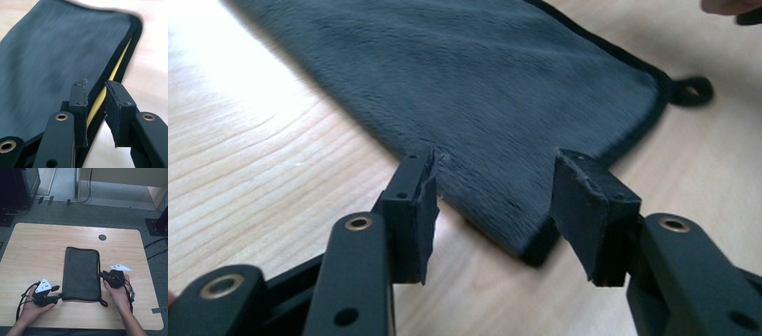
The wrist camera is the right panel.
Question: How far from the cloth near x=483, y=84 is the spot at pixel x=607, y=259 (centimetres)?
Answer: Approximately 14.0cm.

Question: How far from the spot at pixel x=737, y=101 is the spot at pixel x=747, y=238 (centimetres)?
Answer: Approximately 13.1cm.

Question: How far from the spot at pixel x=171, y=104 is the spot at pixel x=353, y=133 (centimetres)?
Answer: Approximately 8.8cm.

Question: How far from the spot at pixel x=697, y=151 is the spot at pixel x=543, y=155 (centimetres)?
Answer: Approximately 11.0cm.

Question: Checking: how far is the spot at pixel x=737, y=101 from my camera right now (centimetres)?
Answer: Approximately 23.6cm.

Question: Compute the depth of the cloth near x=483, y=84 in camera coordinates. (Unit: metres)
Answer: Approximately 0.191m.

